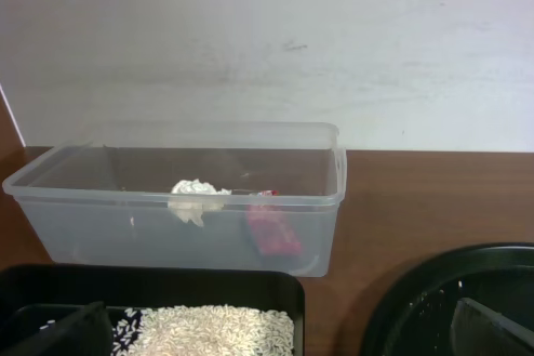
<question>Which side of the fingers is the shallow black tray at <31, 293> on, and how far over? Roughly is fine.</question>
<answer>229 mm left</answer>
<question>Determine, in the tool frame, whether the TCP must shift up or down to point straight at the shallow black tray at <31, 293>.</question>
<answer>down</answer>
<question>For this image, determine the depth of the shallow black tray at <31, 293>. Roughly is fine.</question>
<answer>315 mm</answer>
